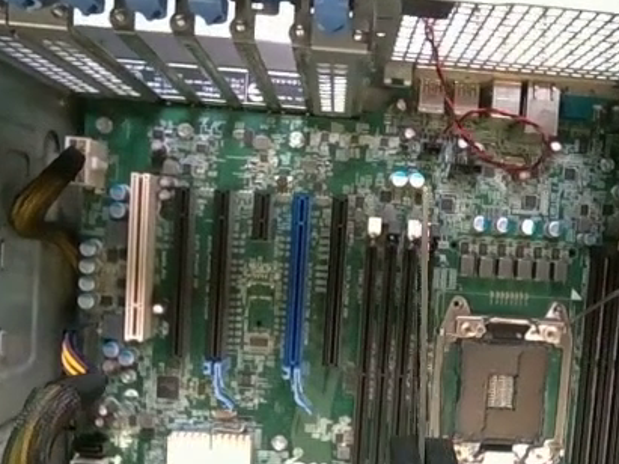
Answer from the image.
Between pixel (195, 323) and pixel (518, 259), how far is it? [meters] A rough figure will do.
0.18 m
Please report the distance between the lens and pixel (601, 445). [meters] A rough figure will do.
0.31 m
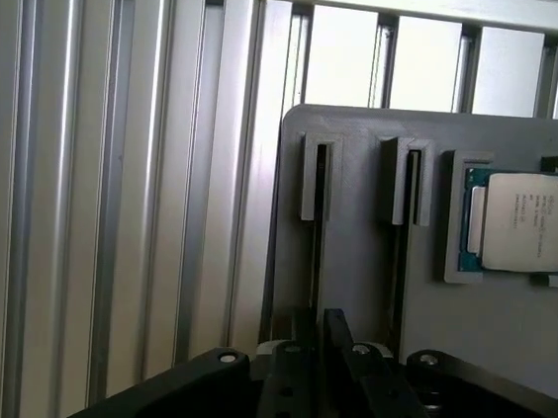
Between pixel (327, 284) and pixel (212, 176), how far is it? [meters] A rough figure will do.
0.07 m
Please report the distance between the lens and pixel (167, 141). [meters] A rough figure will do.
0.18 m
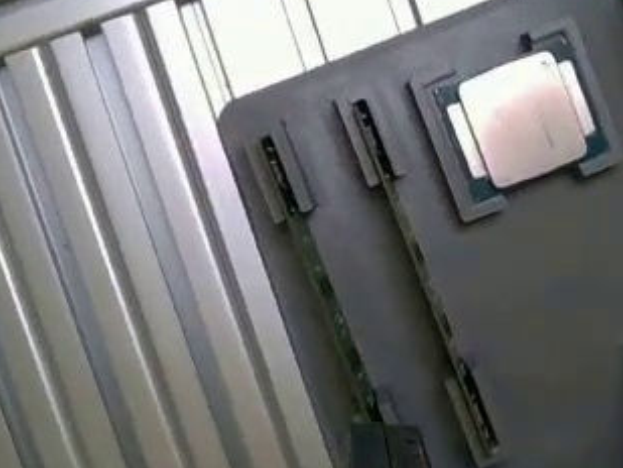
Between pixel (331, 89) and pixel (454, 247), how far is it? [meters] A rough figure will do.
0.08 m
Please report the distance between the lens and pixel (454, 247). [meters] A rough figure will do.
0.31 m
